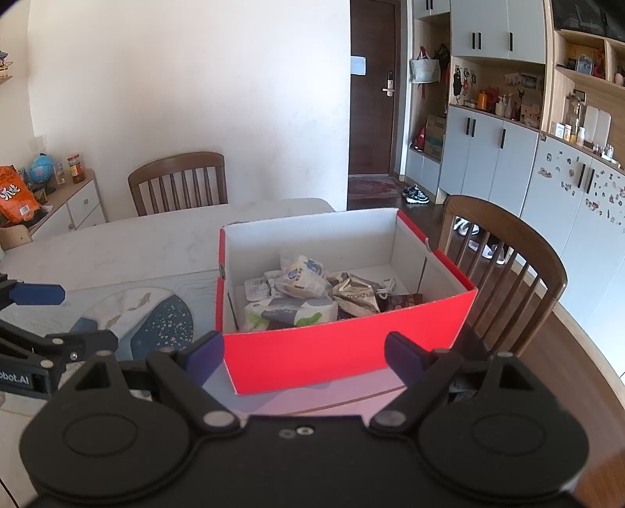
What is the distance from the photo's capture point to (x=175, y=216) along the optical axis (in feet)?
2.27

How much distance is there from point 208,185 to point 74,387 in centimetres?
134.4

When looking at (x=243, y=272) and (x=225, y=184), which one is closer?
(x=243, y=272)

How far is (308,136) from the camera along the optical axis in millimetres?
1285

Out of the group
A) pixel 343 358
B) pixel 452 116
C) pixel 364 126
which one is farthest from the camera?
pixel 364 126

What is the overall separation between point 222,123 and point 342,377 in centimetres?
122.4

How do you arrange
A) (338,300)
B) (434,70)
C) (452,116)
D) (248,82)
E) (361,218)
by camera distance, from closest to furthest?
(338,300) → (361,218) → (248,82) → (452,116) → (434,70)

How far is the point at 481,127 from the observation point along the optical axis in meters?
1.72

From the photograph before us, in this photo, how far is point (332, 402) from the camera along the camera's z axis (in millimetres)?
299

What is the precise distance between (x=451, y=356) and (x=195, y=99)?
1.36 m

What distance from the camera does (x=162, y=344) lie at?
1.198ft

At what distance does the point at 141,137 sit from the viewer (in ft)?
3.60

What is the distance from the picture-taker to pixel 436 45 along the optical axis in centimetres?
214.2

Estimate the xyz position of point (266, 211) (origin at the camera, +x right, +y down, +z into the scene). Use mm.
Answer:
(-96, -133, 694)

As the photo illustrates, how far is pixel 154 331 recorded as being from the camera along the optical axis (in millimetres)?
381

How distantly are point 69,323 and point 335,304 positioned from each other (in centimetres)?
45.9

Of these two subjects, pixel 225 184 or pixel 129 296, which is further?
pixel 225 184

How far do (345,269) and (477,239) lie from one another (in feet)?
6.53

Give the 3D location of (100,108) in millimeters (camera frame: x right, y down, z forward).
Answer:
(-957, -737, 948)

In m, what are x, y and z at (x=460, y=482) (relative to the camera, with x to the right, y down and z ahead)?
(0.026, 0.037, 0.034)

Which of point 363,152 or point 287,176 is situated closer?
point 287,176

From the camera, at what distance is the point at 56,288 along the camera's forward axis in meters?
0.19

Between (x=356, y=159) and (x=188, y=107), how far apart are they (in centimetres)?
228.2
